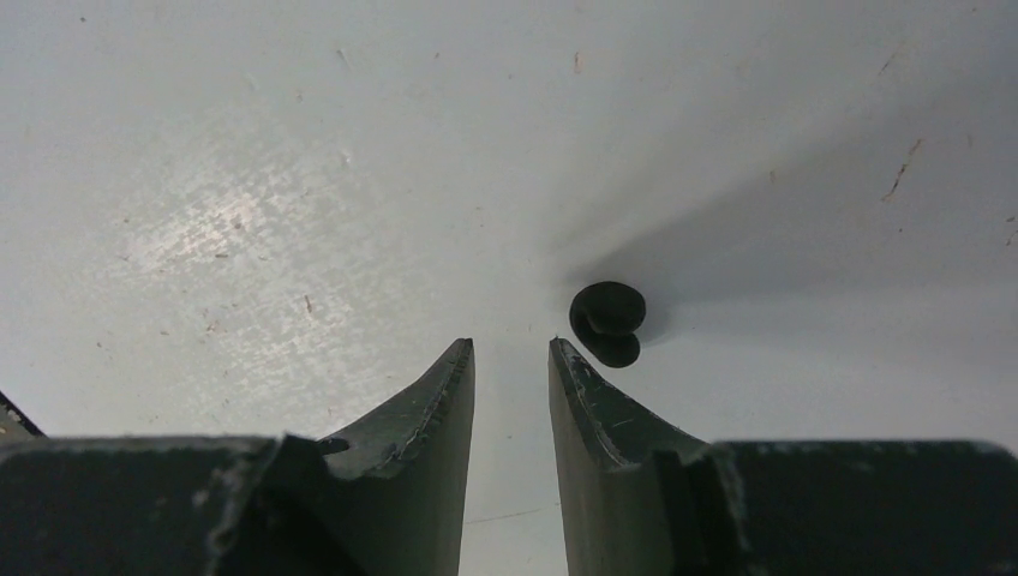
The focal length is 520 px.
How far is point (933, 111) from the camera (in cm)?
11.1
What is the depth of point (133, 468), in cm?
3.3
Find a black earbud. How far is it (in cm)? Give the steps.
Location: (609, 305)
Opposite edges: (600, 360), (612, 282)
Span in pixels = √((612 − 600)² + (360 − 282)²) = 79 px
Real span ≈ 2.5 cm
Depth = focal length × real span / span in pixels = 520 × 2.5 / 79 = 16.5 cm
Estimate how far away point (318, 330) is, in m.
0.196
